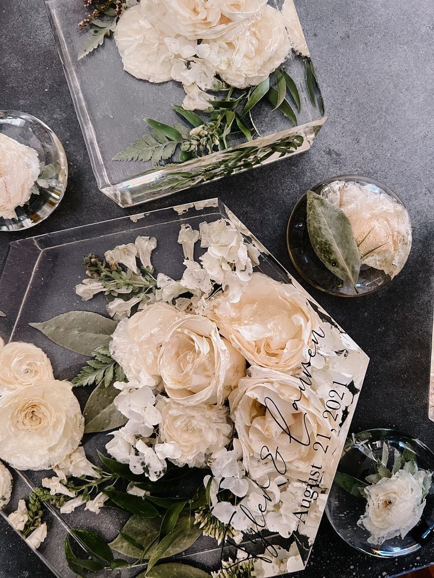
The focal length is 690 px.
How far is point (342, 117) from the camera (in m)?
0.503
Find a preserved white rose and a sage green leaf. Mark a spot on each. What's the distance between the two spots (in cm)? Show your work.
Preserved white rose: pixel (278, 424), depth ≈ 34.6 cm
Sage green leaf: pixel (333, 238), depth ≈ 43.2 cm
Gap in the image plane ≈ 10.9 cm
Depth gap = 43.2 - 34.6 = 8.6 cm
Total distance = √(gap in the image plane² + depth gap²) = √(10.9² + 8.6²) = 13.9 cm
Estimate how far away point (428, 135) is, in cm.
50.7
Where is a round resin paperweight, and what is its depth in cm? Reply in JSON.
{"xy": [349, 235], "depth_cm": 43.0}
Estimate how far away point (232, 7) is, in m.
0.388
